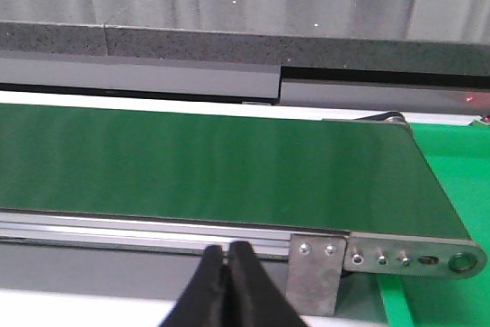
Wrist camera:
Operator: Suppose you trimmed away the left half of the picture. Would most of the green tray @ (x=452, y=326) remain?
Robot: Yes
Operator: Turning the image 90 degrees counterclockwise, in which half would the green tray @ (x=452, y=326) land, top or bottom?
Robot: Top
